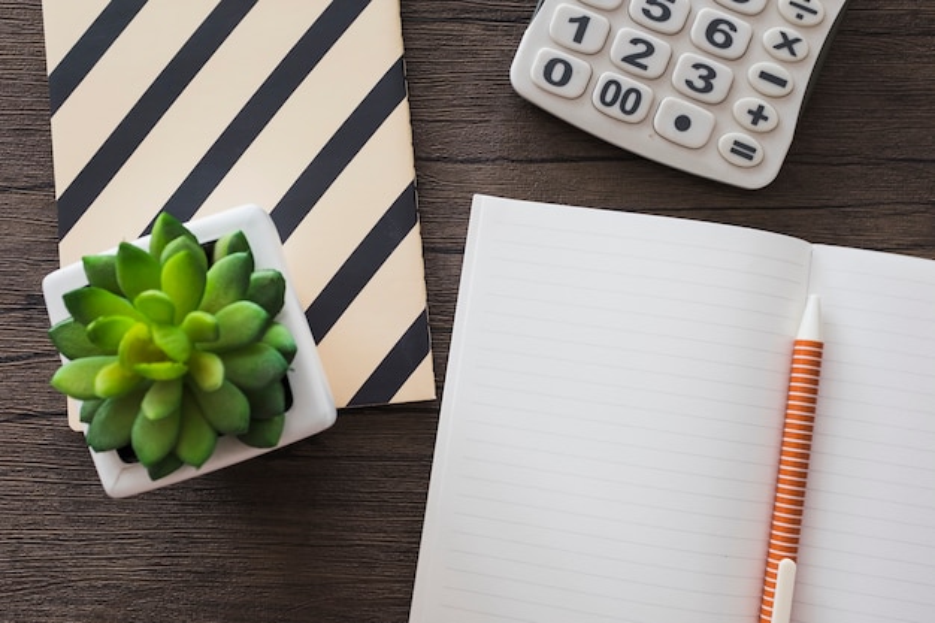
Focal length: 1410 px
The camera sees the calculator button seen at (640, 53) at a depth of 49.4 centimeters.
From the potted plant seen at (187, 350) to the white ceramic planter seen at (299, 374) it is 5.2 centimeters.
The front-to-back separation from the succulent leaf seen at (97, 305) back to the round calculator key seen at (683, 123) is 8.5 centimeters.
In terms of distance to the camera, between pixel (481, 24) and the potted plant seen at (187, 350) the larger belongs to pixel (481, 24).
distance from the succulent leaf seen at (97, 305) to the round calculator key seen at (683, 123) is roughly 21.2 centimeters
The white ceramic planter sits 44.1 centimeters from the camera.
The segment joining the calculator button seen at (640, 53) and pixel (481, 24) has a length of 5.8 centimeters.
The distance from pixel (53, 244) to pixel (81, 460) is 7.7 centimeters.
